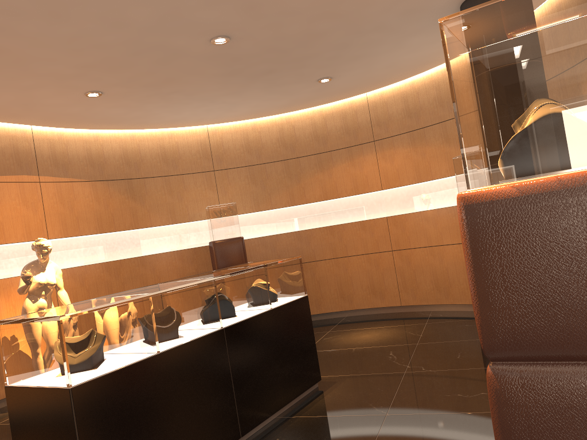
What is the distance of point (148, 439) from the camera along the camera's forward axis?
2959 mm

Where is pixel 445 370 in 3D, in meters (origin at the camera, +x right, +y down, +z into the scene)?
(1.37, 1.36, 4.58)

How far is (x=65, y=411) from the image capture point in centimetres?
262

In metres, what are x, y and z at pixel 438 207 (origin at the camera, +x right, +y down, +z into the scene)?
(2.02, -0.17, 7.07)

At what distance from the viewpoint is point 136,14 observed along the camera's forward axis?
3925mm

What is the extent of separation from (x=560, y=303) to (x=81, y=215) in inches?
263

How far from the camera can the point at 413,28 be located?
5.20 m

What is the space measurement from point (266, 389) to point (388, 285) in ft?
13.2

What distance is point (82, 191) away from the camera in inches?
275

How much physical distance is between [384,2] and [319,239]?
4.22m

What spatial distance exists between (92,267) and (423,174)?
4776mm

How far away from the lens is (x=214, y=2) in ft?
12.9

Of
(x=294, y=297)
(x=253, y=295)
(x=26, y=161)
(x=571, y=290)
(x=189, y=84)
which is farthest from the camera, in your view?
(x=26, y=161)

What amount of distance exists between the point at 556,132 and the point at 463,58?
1.07 ft

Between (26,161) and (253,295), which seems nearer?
(253,295)

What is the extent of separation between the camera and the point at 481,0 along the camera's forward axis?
179 inches

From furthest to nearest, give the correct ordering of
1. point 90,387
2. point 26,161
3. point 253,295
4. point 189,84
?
point 26,161
point 189,84
point 253,295
point 90,387

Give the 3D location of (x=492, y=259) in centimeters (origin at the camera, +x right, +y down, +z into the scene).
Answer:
(54, 11, 139)

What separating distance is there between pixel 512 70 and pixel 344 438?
2.86 metres

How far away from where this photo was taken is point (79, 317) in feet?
8.88

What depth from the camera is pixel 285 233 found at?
8.09 meters

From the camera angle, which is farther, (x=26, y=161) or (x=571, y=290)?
(x=26, y=161)

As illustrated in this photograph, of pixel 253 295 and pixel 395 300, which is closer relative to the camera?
pixel 253 295
